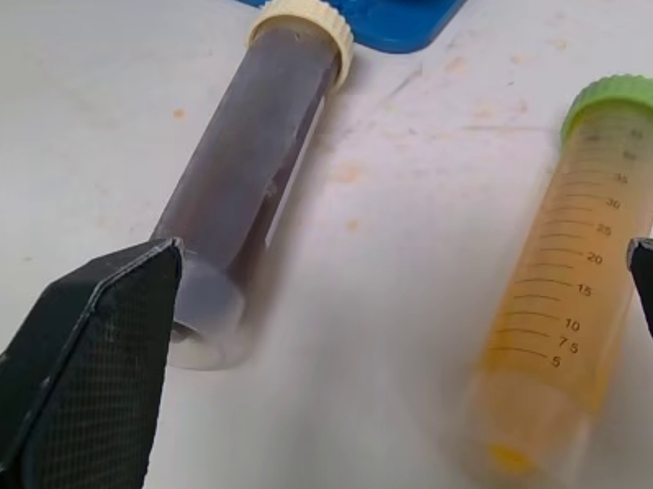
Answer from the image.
1. Give the depth of the spot at (x=346, y=192) relative to the camera.
20.1 centimeters.
2. Where along the depth axis is the spot at (x=640, y=277), counting from the camera?
9.6 centimeters or so.
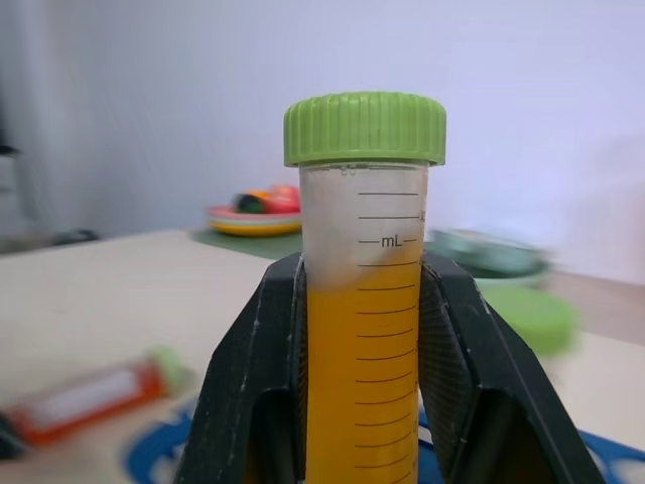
3. Give the depth of the spot at (x=257, y=358) relative to the camera.
6.2 centimeters.
4. Where along the depth axis is the spot at (x=360, y=361), counting from the camera?
8.0 centimeters or so.
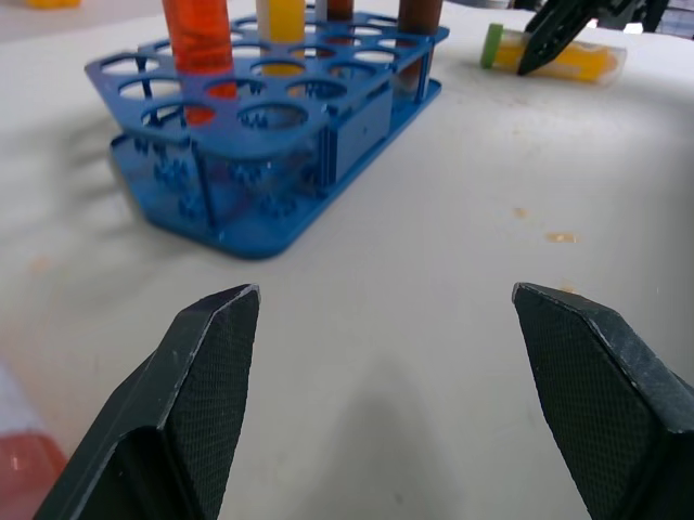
5. Give the depth of the spot at (x=211, y=129) relative to the camera.
16.6 centimeters.
6. Where along the depth axis is the spot at (x=296, y=82), counting from the camera?
20.9 centimeters or so.
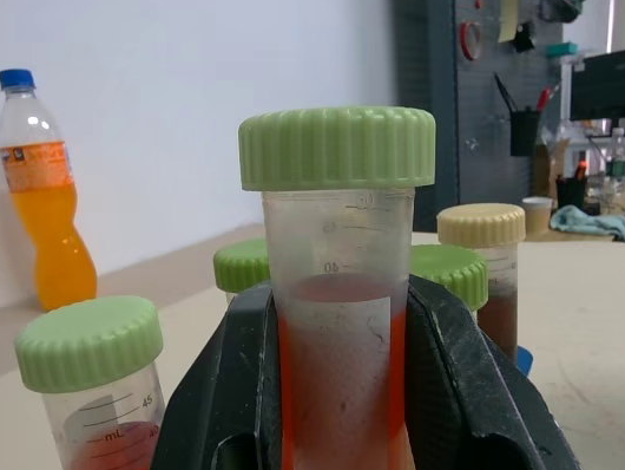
7. Give the depth of the spot at (x=24, y=115) relative to the camera.
47.1 centimeters.
8. Where along the depth axis is the spot at (x=91, y=380), counting from the camera?
11.3 centimeters or so.
